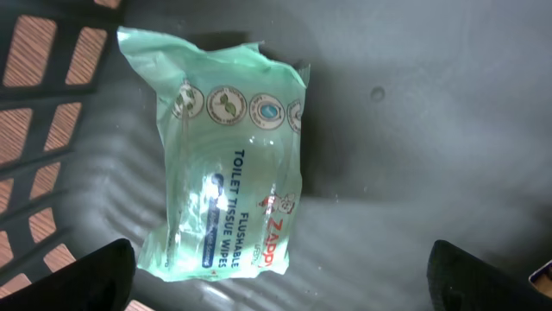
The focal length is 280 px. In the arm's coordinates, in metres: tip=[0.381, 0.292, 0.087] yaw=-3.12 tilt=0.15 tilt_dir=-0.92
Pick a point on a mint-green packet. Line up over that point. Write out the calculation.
Mint-green packet: at (230, 93)
Spot straight below the gripper: (279, 216)
Gap right in the picture: about -0.019 m
Gap up in the picture: about 0.051 m
Picture right, in the arm's axes = (cos(yaw), sin(yaw)) = (cos(-3.12), sin(-3.12)) = (-1.000, -0.022)
Picture up, in the arm's axes = (-sin(yaw), cos(yaw)) = (0.022, -1.000)
Move = gap right * picture right + gap up * picture up = -0.019 * (-1.000, -0.022) + 0.051 * (0.022, -1.000) = (0.020, -0.051) m
Goal = tip + move = (0.381, 0.292) + (0.020, -0.051) = (0.401, 0.241) m
Length of the move = sqrt(0.020^2 + (-0.051)^2) = 0.055 m
Lined up already (within 0.02 m)? 0.055 >= 0.02, so no
